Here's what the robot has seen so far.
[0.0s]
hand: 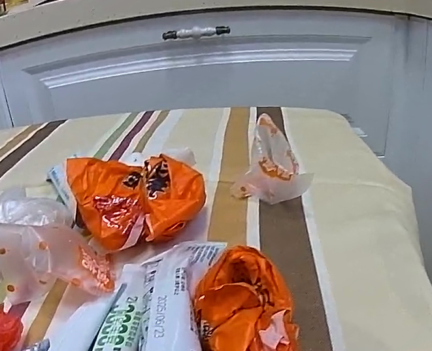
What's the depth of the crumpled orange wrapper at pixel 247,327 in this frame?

Its depth is about 13.9 cm.

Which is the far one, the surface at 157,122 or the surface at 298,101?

the surface at 298,101

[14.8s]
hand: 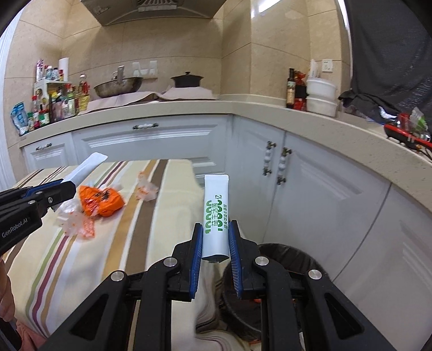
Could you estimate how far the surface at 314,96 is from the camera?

Estimated at 73.0 cm.

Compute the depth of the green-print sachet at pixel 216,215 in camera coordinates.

Roughly 12.7 cm.

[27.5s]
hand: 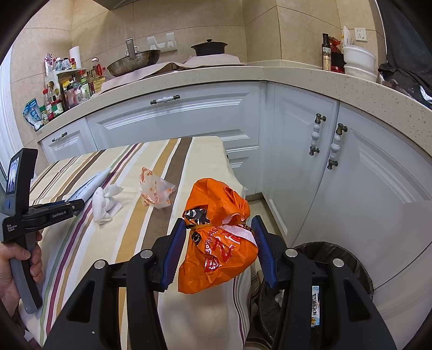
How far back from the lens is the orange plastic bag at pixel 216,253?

Around 8.6 cm.

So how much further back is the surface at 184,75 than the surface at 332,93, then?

About 25.7 cm further away.

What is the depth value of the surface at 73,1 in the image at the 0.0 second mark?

Somewhere near 63.8 cm.

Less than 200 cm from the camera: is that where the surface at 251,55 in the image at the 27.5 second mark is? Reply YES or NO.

YES

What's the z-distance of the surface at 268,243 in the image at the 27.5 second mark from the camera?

Estimated at 8.5 cm.

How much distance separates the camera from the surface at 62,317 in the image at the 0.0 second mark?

It's about 18.5 cm away.

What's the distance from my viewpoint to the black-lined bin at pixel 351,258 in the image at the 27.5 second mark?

Estimated at 26.2 cm.

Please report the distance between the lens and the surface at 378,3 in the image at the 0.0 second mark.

Looks like 66.7 cm.

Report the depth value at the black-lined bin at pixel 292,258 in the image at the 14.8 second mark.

It's about 41.5 cm away.

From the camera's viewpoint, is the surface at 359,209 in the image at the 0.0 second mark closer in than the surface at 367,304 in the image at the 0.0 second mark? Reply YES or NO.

NO

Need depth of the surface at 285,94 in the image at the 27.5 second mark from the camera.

48.3 cm, roughly.

